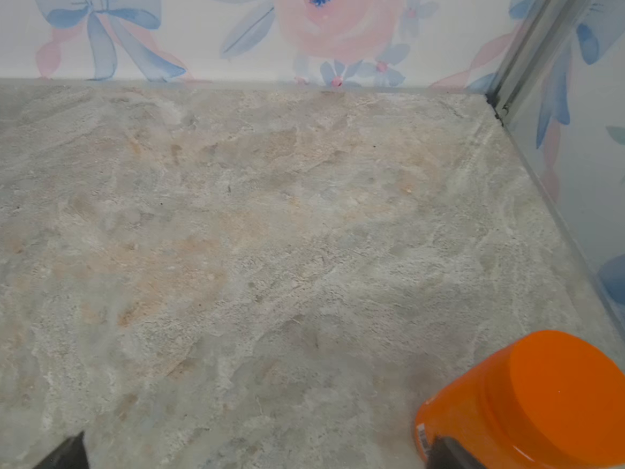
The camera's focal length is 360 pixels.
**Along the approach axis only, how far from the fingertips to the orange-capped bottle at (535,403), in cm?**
4.1

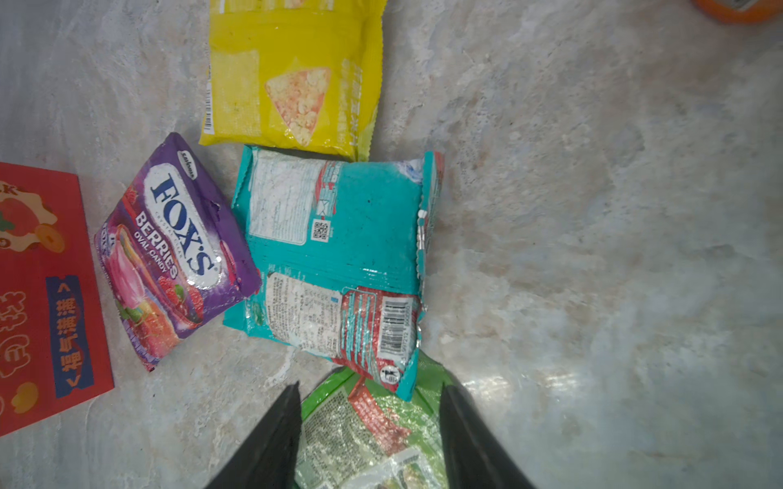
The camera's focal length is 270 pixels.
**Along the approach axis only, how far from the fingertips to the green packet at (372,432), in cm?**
4.8

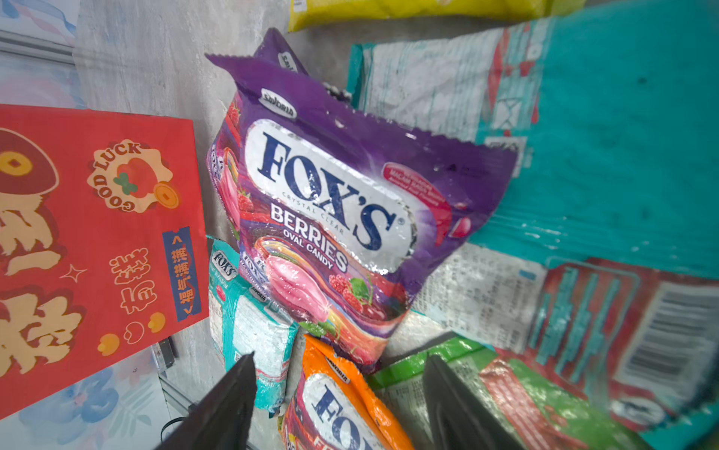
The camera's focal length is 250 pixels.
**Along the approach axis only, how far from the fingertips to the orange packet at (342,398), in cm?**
4.1

